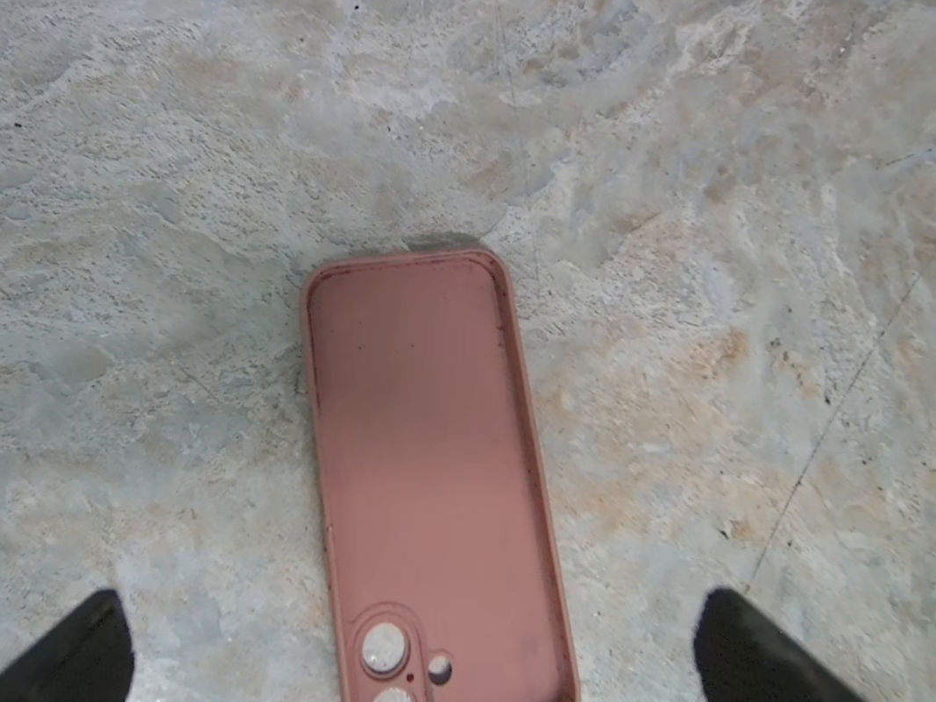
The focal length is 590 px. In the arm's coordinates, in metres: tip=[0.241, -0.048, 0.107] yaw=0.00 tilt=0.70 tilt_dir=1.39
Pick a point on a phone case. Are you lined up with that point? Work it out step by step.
Phone case: at (436, 508)
Spot straight below the gripper: (356, 523)
Offset right in the picture ≈ 0.026 m
Offset up in the picture ≈ 0.003 m
Picture right, in the arm's axes = (cos(yaw), sin(yaw)) = (cos(0.00), sin(0.00)) = (1.000, 0.000)
Picture up, in the arm's axes = (-sin(yaw), cos(yaw)) = (0.000, 1.000)
Move = offset right × picture right + offset up × picture up = 0.026 × (1.000, 0.000) + 0.003 × (0.000, 1.000) = (0.026, 0.003) m
Target = tip + move = (0.241, -0.048) + (0.026, 0.003) = (0.267, -0.045) m
Distance to move = √(0.026² + 0.003²) = 0.026 m
Lined up (within 0.02 m)? 0.026 ≥ 0.02, so no
